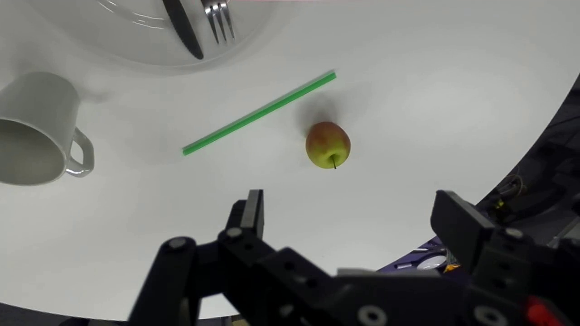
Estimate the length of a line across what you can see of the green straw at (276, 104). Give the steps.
Real span ≈ 25.1 cm
Endpoints: (183, 153), (335, 74)
Apparent span = √((335 − 183)² + (153 − 74)²) = 171 px
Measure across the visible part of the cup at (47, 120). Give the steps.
Real span ≈ 12.5 cm
Endpoints: (47, 73), (47, 183)
Apparent span = 183 − 73 = 110 px
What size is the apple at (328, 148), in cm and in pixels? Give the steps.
Real span ≈ 6.9 cm
Endpoints: (328, 122), (328, 168)
Apparent span = 168 − 122 = 46 px
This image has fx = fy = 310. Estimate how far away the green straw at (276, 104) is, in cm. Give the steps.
Depth = focal length × real span ÷ apparent span = 310 × 25.1 ÷ 171 = 45.5 cm
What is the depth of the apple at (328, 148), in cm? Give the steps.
Depth = focal length × real span ÷ apparent span = 310 × 6.9 ÷ 46 = 46.5 cm
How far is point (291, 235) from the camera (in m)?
0.702
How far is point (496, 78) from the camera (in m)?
0.497
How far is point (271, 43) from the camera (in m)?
0.382
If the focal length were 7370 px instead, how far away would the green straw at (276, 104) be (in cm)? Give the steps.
Depth = focal length × real span ÷ apparent span = 7370 × 25.1 ÷ 171 = 1081.8 cm
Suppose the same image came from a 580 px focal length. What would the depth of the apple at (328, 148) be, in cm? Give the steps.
Depth = focal length × real span ÷ apparent span = 580 × 6.9 ÷ 46 = 87.0 cm
